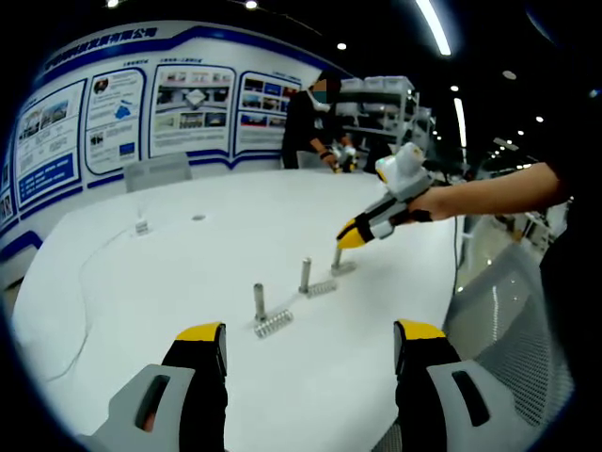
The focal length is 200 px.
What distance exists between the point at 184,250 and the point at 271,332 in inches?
10.29

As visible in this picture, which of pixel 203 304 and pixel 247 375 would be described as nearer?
pixel 247 375

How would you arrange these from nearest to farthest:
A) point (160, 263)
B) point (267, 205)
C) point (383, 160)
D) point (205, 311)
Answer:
point (205, 311), point (383, 160), point (160, 263), point (267, 205)

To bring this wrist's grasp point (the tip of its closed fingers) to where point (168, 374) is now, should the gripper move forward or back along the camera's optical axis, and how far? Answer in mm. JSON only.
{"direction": "back", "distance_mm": 66}

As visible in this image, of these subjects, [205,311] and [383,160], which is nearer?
[205,311]

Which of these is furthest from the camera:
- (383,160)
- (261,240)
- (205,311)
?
(261,240)

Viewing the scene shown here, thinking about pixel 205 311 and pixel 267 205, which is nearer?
pixel 205 311

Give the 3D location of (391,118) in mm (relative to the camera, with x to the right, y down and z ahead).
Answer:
(1031, -1374, 1996)

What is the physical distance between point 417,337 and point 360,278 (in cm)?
26.9

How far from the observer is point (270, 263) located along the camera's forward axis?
1.188ft

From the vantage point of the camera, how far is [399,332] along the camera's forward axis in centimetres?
9.0

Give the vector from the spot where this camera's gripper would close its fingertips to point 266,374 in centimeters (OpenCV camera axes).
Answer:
(-4.7, 9.6, 5.6)

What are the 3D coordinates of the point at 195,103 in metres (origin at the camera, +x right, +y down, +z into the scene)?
(-1.177, -1.344, 1.535)

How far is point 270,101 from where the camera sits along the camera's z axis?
84.39 inches

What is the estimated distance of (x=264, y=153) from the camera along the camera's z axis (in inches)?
96.19

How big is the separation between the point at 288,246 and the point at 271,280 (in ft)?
0.39

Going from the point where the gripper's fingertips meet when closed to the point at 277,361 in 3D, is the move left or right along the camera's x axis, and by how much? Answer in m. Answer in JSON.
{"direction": "left", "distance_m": 0.038}

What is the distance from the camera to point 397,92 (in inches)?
69.52

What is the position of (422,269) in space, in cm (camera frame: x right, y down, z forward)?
(25.3, 8.5, 38.0)

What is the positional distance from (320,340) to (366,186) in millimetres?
1043

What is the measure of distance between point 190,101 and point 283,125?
1318 millimetres

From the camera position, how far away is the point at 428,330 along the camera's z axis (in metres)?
0.08

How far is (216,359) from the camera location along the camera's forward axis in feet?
0.23

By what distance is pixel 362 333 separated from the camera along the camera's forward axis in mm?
234

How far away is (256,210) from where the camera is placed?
595 millimetres

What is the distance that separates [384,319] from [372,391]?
11.7 cm

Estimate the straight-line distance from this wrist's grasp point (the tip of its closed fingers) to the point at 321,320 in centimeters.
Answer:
15.2
